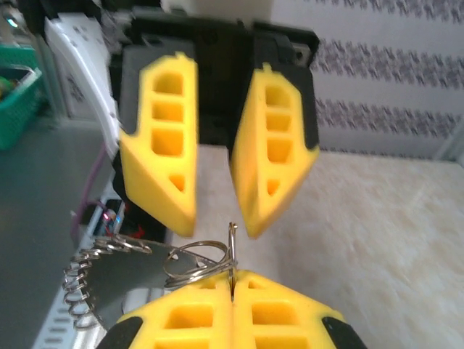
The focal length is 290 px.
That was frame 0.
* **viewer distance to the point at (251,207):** 105 millimetres
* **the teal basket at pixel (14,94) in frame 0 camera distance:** 514 millimetres
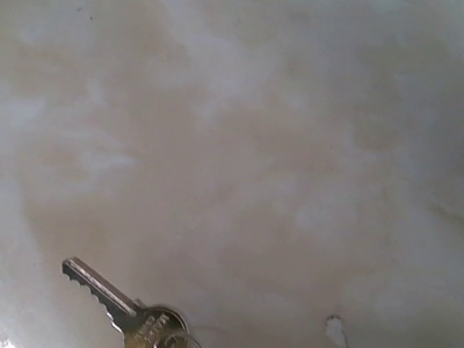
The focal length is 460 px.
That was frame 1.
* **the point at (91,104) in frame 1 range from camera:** 132 millimetres
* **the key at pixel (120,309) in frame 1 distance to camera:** 122 millimetres
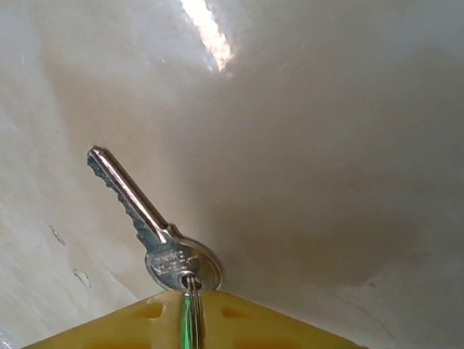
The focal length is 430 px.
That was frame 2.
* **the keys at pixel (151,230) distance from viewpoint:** 92 millimetres
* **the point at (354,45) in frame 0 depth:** 612 millimetres
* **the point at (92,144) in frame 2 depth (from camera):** 83 millimetres
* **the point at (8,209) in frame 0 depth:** 443 millimetres
